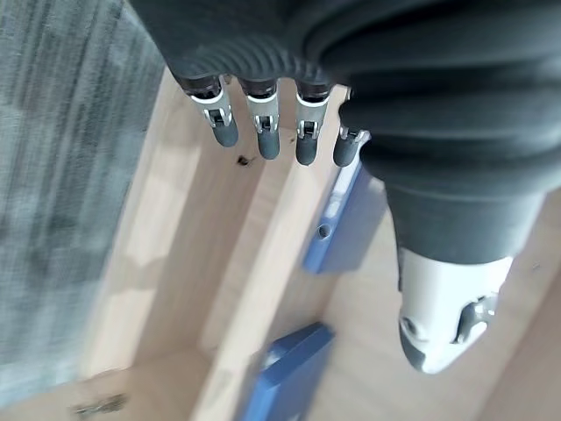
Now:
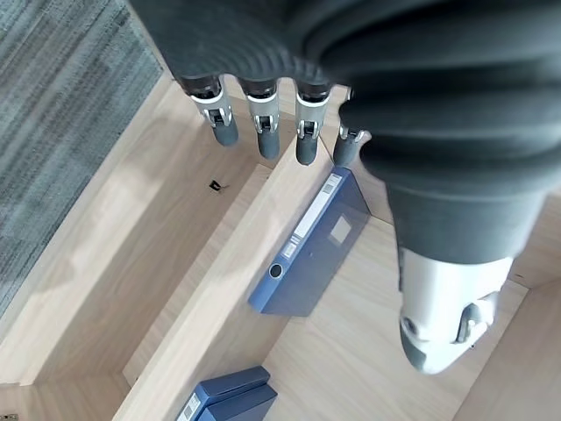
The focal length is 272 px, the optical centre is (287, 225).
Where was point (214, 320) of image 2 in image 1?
[275, 287]
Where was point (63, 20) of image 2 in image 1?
[65, 29]
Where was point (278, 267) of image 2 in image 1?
[326, 226]
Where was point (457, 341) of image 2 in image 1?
on the gripper
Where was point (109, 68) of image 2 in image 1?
[119, 67]
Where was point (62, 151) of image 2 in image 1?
[101, 160]
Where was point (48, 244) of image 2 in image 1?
[114, 248]
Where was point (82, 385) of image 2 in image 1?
[172, 359]
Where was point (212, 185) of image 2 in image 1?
[240, 160]
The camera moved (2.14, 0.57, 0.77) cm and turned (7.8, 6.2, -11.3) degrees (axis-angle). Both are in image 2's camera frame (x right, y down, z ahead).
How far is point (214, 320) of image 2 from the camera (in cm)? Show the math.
Match in image 1: (275, 287)
Lens distortion: small
Corrected for the turn = (275, 287) rotated by (-7.8, -6.2, 11.3) degrees = (228, 322)
Disparity in x = 228 - 214 = 14 px
Pixels from centre = 228 - 287 = -59 px
Depth = (focal length * move right - pixels from centre * move ahead) / disparity = (272 * 2.14 - (-59) * 0.77) / 14 = (582.08 - (-45.43)) / 14 = 627.51 / 14 = 44.8 cm
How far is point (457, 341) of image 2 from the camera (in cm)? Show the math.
Match in image 1: it moves with the camera, so can't triangulate
Depth by eye ~ 7.8 cm
